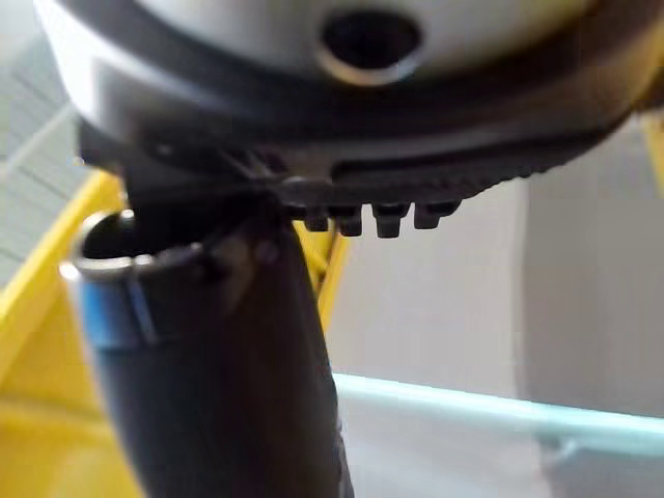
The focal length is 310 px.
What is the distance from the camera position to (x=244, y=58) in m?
0.040

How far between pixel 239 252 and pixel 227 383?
2.1cm

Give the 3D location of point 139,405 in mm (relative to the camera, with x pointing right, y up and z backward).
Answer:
(-31, -23, -49)

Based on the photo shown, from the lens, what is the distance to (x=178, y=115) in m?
0.043

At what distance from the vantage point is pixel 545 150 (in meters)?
0.048

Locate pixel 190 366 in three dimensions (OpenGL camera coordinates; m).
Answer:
(-0.023, -0.017, -0.048)

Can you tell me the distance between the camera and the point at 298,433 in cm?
6.0

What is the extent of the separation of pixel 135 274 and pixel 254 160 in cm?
2.3

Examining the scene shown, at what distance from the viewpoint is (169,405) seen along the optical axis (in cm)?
4.9

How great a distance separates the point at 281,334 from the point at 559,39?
58 mm

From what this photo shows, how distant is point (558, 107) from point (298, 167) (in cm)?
3.7

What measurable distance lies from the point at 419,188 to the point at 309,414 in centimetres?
4.8

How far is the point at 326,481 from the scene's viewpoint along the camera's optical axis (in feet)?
0.232

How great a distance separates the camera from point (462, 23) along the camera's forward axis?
0.039 meters

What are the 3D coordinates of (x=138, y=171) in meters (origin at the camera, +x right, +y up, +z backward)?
(-0.030, 0.012, -0.048)

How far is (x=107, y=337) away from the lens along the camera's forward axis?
45 mm

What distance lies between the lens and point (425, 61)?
4.1cm
